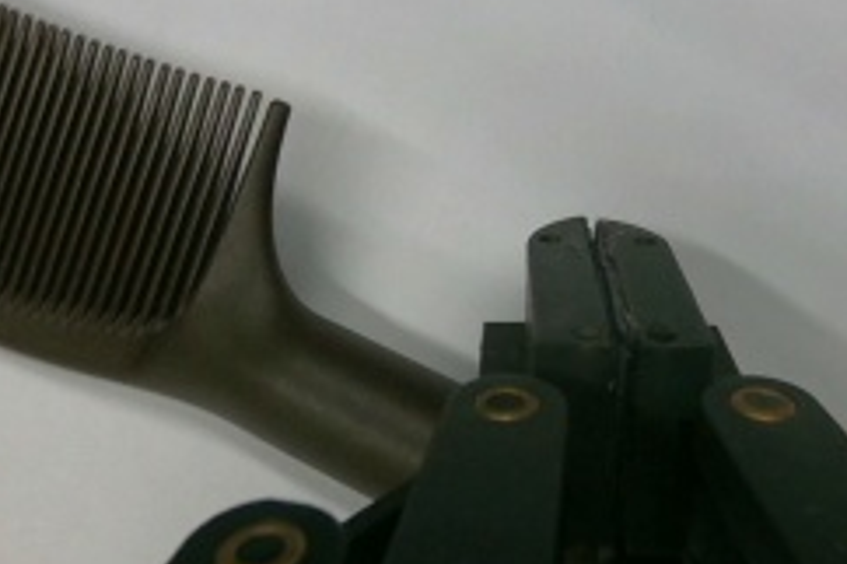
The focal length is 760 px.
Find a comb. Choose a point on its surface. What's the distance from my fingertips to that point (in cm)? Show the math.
Where the fingertips would meet: at (586, 281), depth ≈ 11.2 cm
Comb: at (29, 176), depth ≈ 10.9 cm
Ahead = object depth − fingertip depth = 10.9 − 11.2 = -0.3 cm
Right of the fingertips ≈ -8.1 cm
Down from the fingertips ≈ -1.5 cm
Total distance = √(ahead² + right² + down²) = √((-0.3)² + (-8.1)² + (-1.5)²) = 8.2 cm
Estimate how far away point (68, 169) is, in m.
0.108
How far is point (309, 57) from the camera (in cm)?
13.1
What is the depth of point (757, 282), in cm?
11.2
